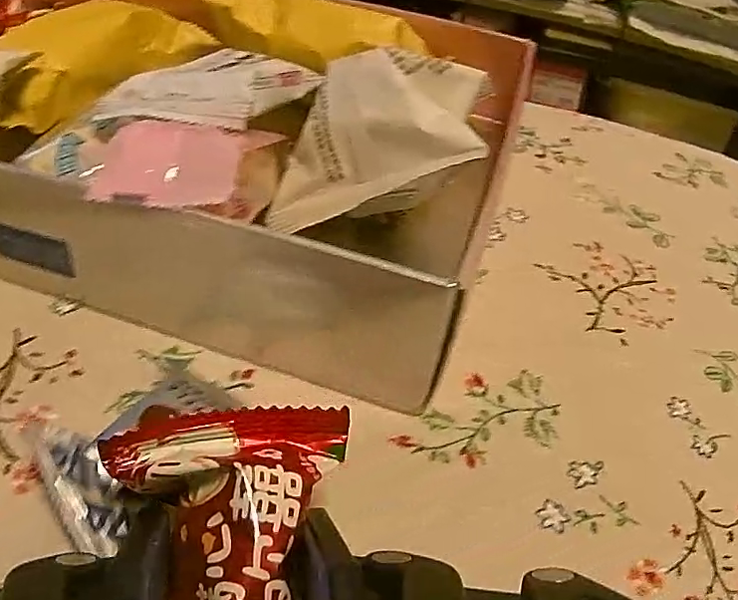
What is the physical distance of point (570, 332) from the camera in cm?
24.2

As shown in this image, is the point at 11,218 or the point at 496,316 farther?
the point at 496,316

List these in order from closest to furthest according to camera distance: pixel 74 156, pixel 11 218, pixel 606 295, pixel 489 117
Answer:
pixel 11 218
pixel 74 156
pixel 606 295
pixel 489 117

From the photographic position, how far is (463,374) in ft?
0.722

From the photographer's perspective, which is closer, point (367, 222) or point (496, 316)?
point (496, 316)

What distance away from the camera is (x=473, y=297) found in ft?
0.814

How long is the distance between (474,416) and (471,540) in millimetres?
41

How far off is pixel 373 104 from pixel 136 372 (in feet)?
0.366

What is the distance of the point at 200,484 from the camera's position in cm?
13.0

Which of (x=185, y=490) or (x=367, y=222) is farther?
(x=367, y=222)

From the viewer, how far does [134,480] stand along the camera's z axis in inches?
5.03

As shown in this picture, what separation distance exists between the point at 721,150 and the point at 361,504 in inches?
42.43

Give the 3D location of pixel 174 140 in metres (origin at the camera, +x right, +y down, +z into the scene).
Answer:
(-0.052, -0.044, 0.195)

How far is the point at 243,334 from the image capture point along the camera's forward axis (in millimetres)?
204

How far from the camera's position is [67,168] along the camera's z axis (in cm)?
22.4

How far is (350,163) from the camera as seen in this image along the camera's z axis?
0.773ft

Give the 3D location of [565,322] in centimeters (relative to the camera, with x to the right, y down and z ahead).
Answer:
(6.7, 0.7, 24.5)

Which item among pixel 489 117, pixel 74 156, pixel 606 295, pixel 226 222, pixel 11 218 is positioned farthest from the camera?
pixel 489 117

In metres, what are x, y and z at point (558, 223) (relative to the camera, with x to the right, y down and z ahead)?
(0.076, -0.031, 0.291)

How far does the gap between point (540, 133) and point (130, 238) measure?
22.7cm

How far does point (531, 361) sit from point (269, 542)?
0.127 meters

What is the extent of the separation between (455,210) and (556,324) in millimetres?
61

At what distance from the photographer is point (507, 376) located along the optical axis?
222 mm
